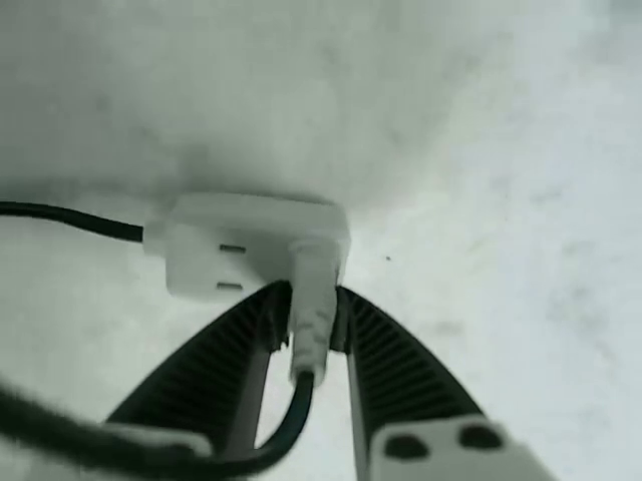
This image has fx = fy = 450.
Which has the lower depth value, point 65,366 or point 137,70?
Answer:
Point 137,70
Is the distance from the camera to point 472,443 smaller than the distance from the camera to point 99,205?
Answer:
Yes
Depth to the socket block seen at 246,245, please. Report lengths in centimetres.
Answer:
12.4 cm
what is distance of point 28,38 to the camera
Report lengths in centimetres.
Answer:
11.2 cm
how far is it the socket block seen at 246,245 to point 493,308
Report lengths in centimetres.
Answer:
7.9 cm
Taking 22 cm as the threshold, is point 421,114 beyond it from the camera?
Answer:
No
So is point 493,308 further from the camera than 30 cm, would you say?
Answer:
No
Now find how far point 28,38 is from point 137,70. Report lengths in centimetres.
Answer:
2.7 cm
